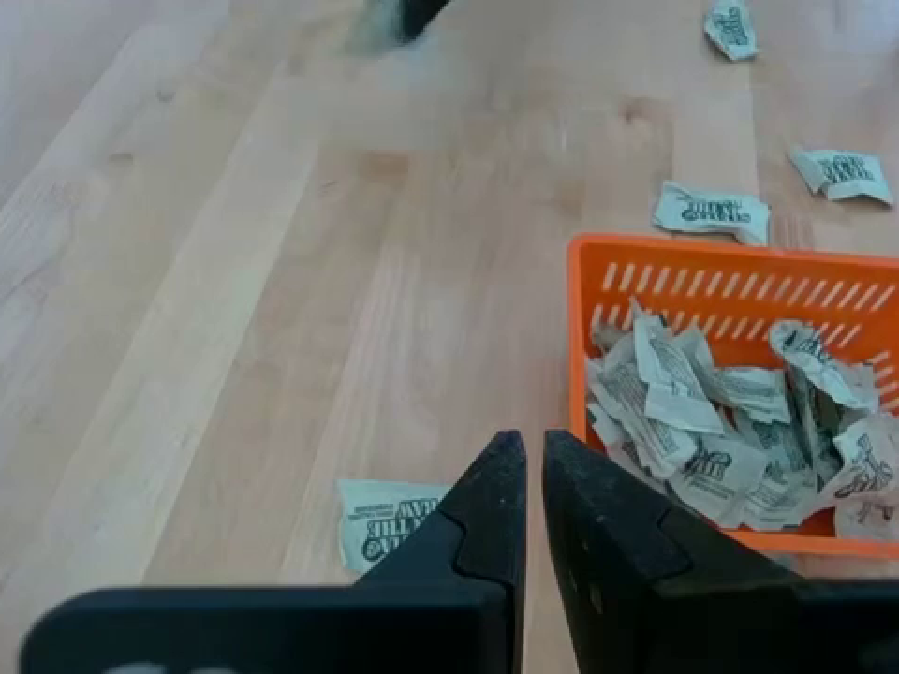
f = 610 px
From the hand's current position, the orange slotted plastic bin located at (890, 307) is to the right.
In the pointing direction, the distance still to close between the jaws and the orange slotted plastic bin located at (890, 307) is 0.14m.
